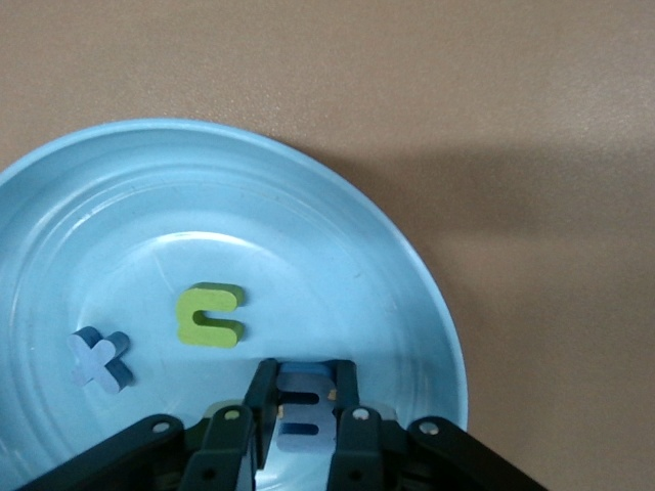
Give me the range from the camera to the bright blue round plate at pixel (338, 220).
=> 14 centimetres
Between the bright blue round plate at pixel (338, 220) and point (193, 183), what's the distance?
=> 5 centimetres
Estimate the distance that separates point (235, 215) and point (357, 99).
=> 6 centimetres
